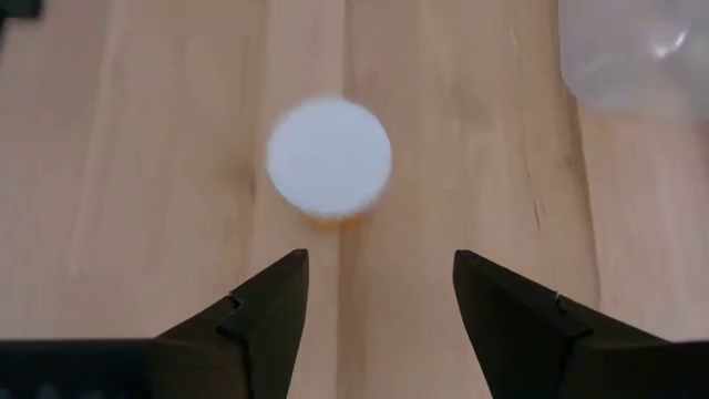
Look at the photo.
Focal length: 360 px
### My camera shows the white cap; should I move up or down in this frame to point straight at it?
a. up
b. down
a. up

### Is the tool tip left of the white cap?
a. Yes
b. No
b. No

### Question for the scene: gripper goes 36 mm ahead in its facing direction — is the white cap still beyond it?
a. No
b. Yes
a. No

